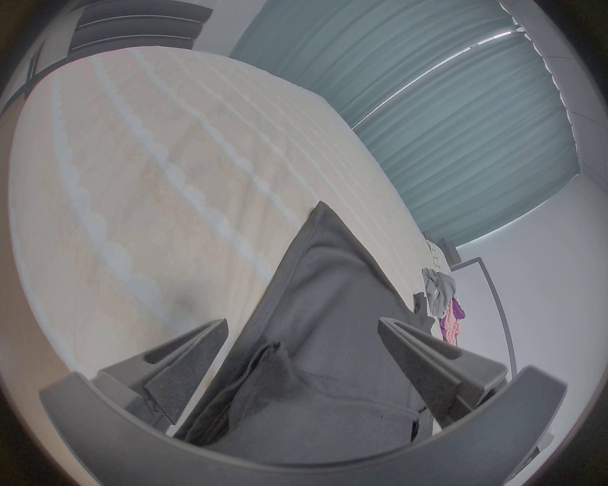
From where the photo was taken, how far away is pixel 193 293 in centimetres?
9.8

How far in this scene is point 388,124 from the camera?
1.089 m

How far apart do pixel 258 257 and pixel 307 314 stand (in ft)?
0.237

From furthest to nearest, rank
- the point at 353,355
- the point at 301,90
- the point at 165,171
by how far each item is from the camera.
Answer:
1. the point at 301,90
2. the point at 353,355
3. the point at 165,171

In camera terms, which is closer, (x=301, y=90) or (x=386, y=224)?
(x=386, y=224)

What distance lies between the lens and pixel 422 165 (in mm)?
1209

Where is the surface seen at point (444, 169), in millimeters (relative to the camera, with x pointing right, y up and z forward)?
(1305, 678, 1147)

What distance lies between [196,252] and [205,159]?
98 millimetres

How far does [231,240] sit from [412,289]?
518 millimetres

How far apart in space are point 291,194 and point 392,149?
1487mm

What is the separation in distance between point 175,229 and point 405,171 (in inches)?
67.54

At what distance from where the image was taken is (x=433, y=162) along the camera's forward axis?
45.23 inches

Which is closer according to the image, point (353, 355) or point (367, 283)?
point (353, 355)

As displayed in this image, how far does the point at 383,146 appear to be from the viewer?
4.005 ft

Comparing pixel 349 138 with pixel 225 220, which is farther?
pixel 349 138

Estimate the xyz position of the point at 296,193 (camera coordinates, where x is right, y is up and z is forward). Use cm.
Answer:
(-0.9, 6.9, 22.3)

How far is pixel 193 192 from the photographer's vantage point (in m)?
0.123

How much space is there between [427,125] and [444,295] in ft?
4.447

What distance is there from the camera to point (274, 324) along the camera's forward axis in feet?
0.414

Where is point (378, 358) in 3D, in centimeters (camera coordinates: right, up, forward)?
(11.1, -17.1, 19.8)

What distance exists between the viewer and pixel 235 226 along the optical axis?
14.1 centimetres

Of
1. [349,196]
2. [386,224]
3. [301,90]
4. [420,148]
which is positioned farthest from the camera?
[420,148]

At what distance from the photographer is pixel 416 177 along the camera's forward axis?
1297 millimetres
